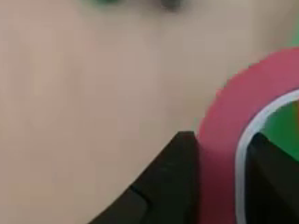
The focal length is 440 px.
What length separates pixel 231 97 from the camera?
4.17 inches

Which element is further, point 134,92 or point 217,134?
point 134,92

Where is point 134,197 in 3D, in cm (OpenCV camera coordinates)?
(-0.2, 1.4, 7.4)

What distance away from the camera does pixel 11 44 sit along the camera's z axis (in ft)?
0.735

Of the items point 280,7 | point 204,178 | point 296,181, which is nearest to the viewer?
point 296,181

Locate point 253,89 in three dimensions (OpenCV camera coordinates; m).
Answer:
(0.025, -0.006, 0.106)

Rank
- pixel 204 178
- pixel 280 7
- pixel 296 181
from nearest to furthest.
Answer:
pixel 296 181
pixel 204 178
pixel 280 7

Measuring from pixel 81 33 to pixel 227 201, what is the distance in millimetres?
142

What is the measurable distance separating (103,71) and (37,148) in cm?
5.0

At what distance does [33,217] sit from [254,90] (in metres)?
0.158

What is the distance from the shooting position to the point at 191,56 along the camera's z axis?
209mm

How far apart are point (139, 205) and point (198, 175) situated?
0.062 feet

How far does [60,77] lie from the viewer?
0.725 feet

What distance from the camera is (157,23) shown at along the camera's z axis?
0.211m

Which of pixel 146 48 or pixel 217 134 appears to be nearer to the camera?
pixel 217 134

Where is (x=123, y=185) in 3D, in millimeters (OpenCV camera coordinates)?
(-12, 35, 220)

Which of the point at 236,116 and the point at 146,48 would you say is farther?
the point at 146,48

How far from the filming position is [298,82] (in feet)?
0.341

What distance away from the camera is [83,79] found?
0.219 metres

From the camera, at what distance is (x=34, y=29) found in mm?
222

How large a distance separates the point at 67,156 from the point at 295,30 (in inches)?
4.95

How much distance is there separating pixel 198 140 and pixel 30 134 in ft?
0.467

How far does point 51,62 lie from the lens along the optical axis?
0.221 meters
